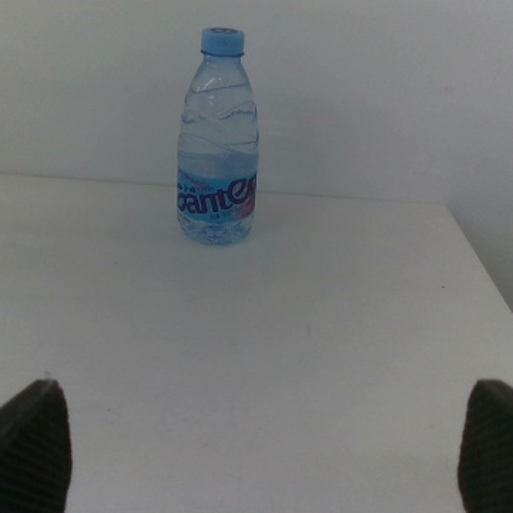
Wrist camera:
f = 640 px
Which way is the bottle at (x=218, y=136) from the gripper, left or right?

left

Estimate how much forward motion is left before the fingertips draw level with the bottle at (x=218, y=136). Use inches. Leave out the unit.

15.6

